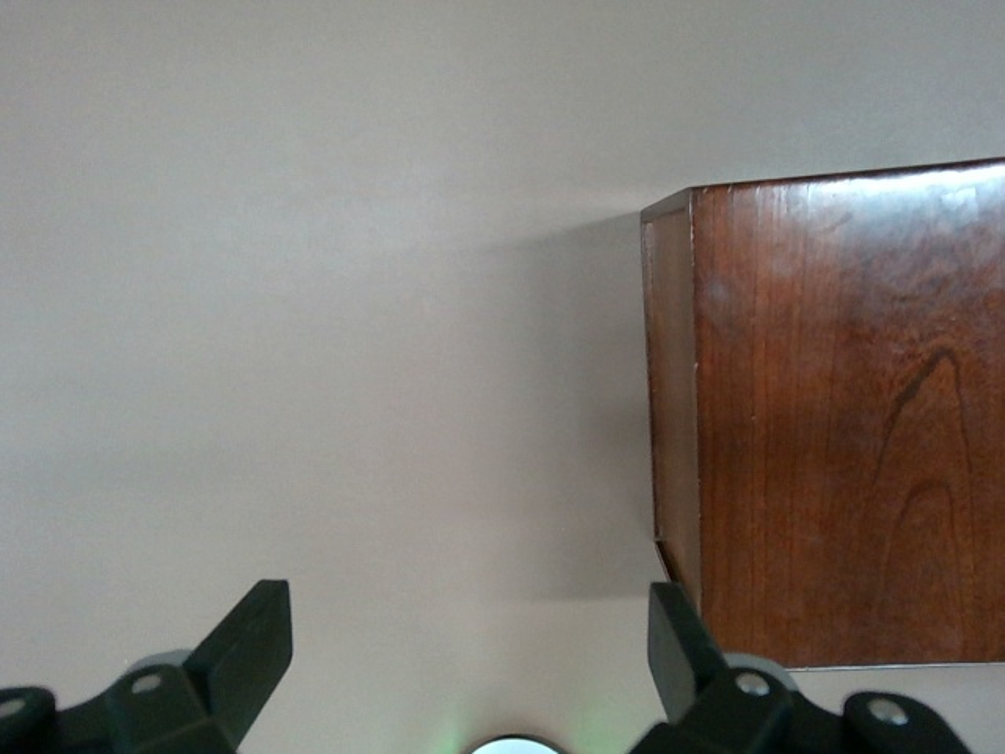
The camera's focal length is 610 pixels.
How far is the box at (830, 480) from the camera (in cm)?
42.7
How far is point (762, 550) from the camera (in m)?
0.426
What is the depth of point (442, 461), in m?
0.654
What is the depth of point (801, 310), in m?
0.391
